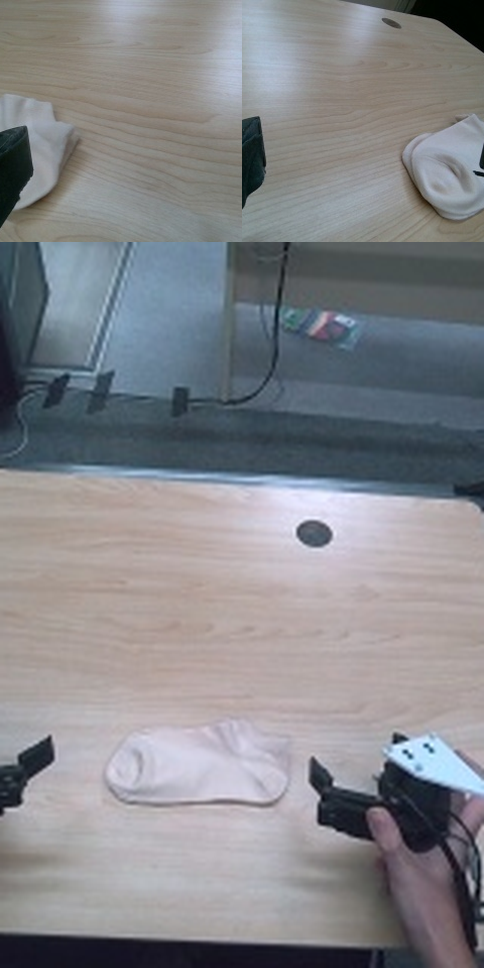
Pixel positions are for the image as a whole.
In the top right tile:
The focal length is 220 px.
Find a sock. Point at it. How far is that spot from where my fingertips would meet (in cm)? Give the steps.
Where the fingertips would meet: pixel (368, 135), depth ≈ 11.4 cm
Sock: pixel (446, 170), depth ≈ 19.5 cm
Ahead = object depth - fingertip depth = 19.5 - 11.4 = 8.1 cm
Right of the fingertips ≈ 7.6 cm
Down from the fingertips ≈ 3.7 cm
Total distance = √(ahead² + right² + down²) = √(8.1² + 7.6² + 3.7²) = 11.7 cm
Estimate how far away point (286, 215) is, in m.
0.137
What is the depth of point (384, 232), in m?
0.150
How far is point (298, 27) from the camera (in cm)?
32.5
